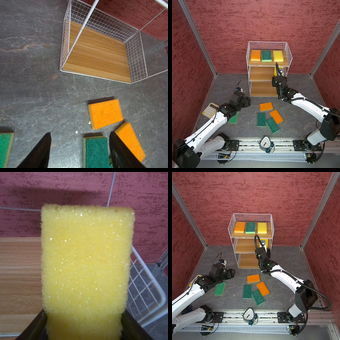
> is the dark green sponge seen at (x=96, y=151) more right than the gripper fingers
yes
> Measured only along the gripper's pointing direction, how far away from the fingertips is the dark green sponge seen at (x=96, y=151) (millimetres)?
90mm
> Please tell me how far I should go up or down in the gripper's frame to center on the dark green sponge seen at (x=96, y=151). Measure in millimetres.
down: 180mm
